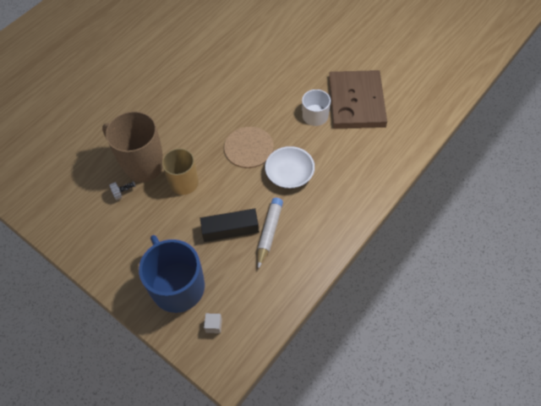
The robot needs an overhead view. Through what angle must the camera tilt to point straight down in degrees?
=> 30°.
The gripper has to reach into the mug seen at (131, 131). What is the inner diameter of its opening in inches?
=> 3.0 in.
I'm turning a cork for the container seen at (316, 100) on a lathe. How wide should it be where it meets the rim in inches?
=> 1.8 in.
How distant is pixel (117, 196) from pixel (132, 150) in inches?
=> 3.8 in.
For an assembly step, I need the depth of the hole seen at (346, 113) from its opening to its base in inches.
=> 0.4 in.
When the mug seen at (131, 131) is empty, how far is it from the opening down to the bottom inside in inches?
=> 3.7 in.
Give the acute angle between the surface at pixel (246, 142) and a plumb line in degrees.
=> 90°.
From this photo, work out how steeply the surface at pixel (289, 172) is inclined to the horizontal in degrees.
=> 0°.
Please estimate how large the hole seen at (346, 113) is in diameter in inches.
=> 1.1 in.
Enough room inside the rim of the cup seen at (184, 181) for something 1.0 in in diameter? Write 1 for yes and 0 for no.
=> 1
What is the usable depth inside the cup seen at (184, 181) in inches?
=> 2.4 in.
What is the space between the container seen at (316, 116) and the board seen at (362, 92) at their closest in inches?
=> 0.3 in.
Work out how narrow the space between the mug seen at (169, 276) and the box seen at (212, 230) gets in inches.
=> 1.6 in.
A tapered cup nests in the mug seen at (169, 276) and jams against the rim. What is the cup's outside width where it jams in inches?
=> 3.1 in.
